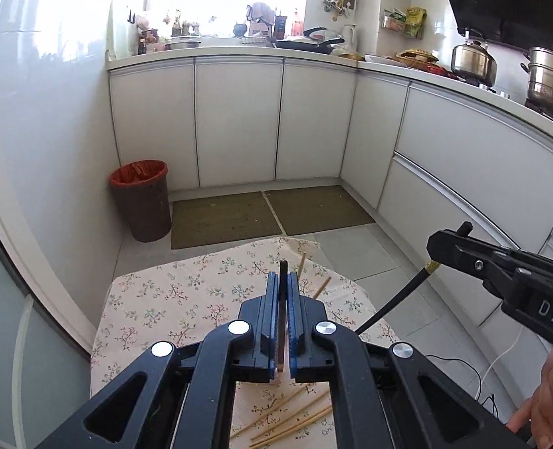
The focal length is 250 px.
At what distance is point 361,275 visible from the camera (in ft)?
3.036

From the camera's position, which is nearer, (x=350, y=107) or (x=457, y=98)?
(x=457, y=98)

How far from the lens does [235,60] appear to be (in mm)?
891

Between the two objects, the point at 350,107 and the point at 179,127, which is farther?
the point at 350,107

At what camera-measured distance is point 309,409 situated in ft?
1.057

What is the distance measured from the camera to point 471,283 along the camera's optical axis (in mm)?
633

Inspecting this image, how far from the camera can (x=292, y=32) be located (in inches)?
51.11

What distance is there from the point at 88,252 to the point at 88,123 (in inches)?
17.93

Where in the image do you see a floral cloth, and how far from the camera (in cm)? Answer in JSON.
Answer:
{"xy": [173, 298], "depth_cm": 48.6}

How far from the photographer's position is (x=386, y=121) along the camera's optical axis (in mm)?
952

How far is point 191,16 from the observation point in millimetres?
1090

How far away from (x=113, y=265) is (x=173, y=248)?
0.281 m

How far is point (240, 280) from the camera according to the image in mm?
539

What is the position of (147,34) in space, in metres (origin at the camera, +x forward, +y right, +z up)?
(1.025, -0.812, 1.163)

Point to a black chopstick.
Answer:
(283, 310)

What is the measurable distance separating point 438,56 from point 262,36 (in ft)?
3.604

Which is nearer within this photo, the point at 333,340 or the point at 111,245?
the point at 333,340

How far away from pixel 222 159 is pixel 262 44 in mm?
780

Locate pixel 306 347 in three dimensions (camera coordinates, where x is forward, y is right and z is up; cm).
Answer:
(7.4, 1.0, -4.1)

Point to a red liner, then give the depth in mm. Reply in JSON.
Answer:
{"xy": [139, 174], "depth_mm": 988}
